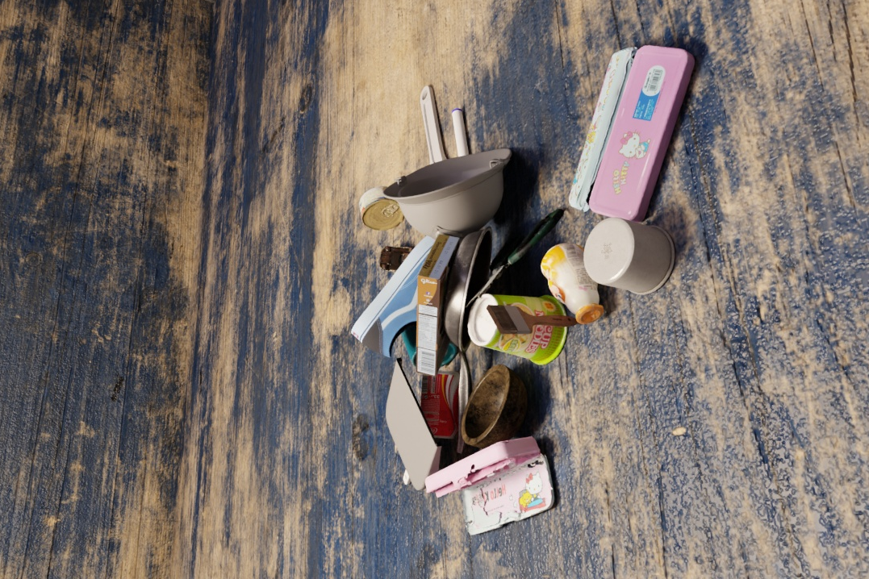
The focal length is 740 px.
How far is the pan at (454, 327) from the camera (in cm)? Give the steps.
Endpoints: (487, 228), (456, 452)
Actual span ~ 33.8 cm
Span in the image = sqrt((487 - 456)**2 + (452 - 228)**2) = 226 px
Distance = focal length * actual span / span in the image = 740 * 33.8 / 226 = 110.7 cm
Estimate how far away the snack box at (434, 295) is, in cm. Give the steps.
Endpoints: (441, 233), (423, 374)
Actual span ~ 20.7 cm
Span in the image = sqrt((441 - 423)**2 + (374 - 233)**2) = 142 px
Distance = focal length * actual span / span in the image = 740 * 20.7 / 142 = 107.9 cm
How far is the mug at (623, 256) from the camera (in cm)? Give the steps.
Endpoints: (583, 255), (675, 255)
Actual span ~ 11.0 cm
Span in the image = 675 - 583 = 92 px
Distance = focal length * actual span / span in the image = 740 * 11.0 / 92 = 88.5 cm
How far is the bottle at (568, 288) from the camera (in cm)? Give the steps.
Endpoints: (555, 245), (588, 323)
Actual span ~ 11.0 cm
Span in the image = sqrt((588 - 555)**2 + (323 - 245)**2) = 85 px
Distance = focal length * actual span / span in the image = 740 * 11.0 / 85 = 95.8 cm
